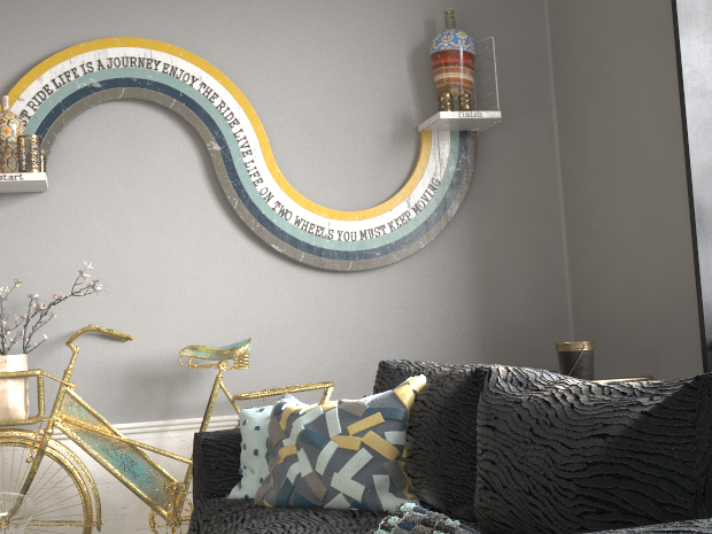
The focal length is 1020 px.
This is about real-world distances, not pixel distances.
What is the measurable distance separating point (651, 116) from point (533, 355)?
1122 millimetres

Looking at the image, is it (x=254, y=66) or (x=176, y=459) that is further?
(x=254, y=66)

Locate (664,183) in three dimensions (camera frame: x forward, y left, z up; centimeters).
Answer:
(359, -107, 29)

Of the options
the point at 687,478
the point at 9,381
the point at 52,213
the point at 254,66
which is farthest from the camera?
the point at 254,66

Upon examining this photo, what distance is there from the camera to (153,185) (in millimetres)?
3886

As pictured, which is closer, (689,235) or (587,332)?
(689,235)

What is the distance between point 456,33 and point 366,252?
37.0 inches

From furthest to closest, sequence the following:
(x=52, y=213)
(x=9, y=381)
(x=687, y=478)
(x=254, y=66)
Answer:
(x=254, y=66), (x=52, y=213), (x=9, y=381), (x=687, y=478)

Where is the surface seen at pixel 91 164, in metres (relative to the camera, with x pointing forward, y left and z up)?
(3.83, 1.01, 0.39)

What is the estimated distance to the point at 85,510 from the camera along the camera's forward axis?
3.53 meters

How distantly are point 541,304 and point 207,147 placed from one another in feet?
5.00

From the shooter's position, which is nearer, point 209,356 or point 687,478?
point 687,478

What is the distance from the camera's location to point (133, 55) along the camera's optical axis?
3867mm

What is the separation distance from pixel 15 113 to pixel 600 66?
224 centimetres

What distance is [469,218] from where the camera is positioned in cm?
422

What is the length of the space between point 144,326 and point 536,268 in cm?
164

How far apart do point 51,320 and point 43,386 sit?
0.93 feet

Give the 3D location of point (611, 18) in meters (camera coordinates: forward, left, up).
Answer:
(3.88, -0.96, 0.94)

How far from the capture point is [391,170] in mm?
4147

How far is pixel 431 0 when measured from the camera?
425cm

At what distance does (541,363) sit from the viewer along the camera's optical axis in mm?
4253

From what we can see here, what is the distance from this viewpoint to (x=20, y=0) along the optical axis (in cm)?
381

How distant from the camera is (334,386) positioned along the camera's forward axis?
4.01m
